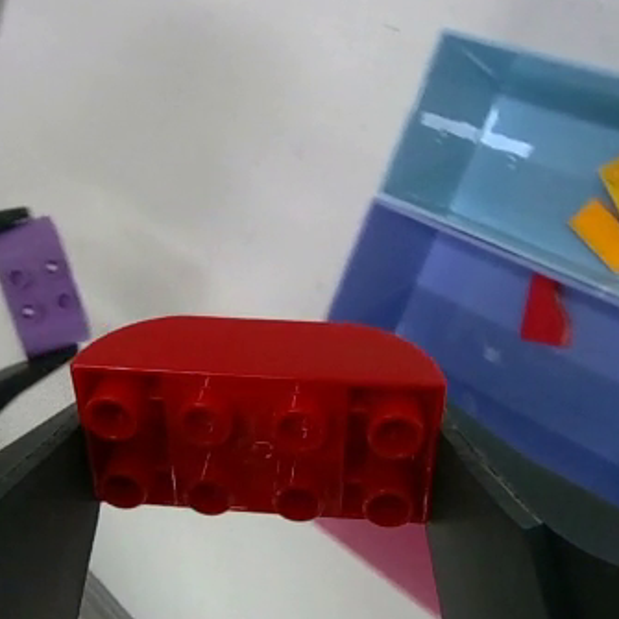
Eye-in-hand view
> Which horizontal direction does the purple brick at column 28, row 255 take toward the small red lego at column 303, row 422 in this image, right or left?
Right.
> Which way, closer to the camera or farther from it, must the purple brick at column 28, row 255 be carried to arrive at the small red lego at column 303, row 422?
Closer.
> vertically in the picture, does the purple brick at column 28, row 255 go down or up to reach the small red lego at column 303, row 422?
Down.
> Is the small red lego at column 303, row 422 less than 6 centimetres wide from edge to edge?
Yes.
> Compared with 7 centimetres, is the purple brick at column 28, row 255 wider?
No.
